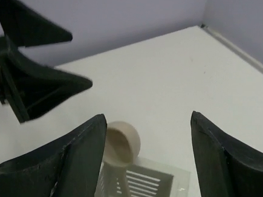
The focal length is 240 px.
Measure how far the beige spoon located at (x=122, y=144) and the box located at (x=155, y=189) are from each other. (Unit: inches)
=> 3 inches
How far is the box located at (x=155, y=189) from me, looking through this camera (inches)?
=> 11 inches
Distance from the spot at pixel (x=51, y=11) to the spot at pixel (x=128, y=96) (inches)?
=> 9 inches
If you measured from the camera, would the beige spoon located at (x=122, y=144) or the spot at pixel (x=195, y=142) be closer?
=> the spot at pixel (x=195, y=142)
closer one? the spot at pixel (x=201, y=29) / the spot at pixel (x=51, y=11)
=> the spot at pixel (x=51, y=11)
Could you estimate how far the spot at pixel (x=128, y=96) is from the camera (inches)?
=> 20 inches
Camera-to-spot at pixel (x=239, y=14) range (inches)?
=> 25 inches
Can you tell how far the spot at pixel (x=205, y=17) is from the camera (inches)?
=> 29 inches
